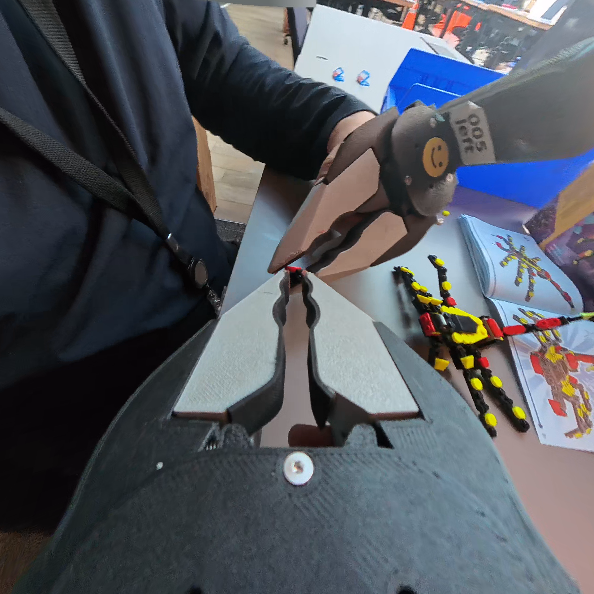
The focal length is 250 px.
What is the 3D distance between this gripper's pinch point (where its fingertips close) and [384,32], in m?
1.596

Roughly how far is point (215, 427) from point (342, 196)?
5.70 inches

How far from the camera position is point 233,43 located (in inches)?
9.90

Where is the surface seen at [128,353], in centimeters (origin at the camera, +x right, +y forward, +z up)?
(-14.5, 21.5, -4.9)

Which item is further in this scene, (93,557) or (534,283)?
(534,283)

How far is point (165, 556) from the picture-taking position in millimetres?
39

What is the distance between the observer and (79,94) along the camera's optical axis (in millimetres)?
151

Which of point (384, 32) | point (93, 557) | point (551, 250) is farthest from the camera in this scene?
point (384, 32)

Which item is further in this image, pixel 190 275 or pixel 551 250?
pixel 551 250

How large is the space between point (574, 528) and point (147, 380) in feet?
0.861

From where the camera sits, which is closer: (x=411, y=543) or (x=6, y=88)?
(x=411, y=543)

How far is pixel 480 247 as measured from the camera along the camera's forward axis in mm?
283

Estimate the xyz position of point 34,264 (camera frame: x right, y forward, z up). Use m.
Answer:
(-0.158, 0.150, 0.019)

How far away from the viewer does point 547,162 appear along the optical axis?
33.2 centimetres

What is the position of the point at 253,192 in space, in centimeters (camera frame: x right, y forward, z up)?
(-26.7, 152.9, 64.3)

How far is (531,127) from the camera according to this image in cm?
12.8

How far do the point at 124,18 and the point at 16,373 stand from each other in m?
0.245

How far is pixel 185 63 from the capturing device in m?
0.245

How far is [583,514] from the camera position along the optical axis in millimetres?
162

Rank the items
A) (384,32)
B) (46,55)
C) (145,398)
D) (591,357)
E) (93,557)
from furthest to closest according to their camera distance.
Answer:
(384,32), (591,357), (46,55), (145,398), (93,557)

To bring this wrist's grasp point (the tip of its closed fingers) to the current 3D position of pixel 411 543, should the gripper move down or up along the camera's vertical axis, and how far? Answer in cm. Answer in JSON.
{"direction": "down", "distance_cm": 5.4}

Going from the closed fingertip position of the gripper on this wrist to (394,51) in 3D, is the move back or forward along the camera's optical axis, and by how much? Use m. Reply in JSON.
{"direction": "forward", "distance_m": 0.764}

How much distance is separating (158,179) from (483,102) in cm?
24.4

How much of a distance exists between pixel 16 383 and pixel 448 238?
1.398 feet

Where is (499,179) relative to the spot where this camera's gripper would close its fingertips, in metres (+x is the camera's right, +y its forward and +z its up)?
(0.300, 0.216, 0.159)

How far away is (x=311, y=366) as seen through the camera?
78 millimetres

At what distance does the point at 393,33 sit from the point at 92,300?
1.706 m
